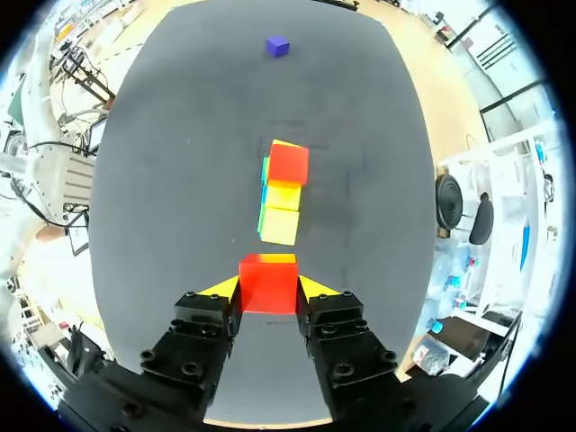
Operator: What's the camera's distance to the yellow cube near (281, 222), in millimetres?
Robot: Somewhere near 168 mm.
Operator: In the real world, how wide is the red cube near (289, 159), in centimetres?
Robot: About 2.9 cm.
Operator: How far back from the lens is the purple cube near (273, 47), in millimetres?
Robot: Around 252 mm.
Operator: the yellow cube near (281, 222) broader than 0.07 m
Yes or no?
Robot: No.
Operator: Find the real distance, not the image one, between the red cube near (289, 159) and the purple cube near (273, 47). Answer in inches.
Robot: About 11.0 in apart.
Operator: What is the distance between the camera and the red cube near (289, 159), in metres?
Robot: I'd estimate 0.142 m.
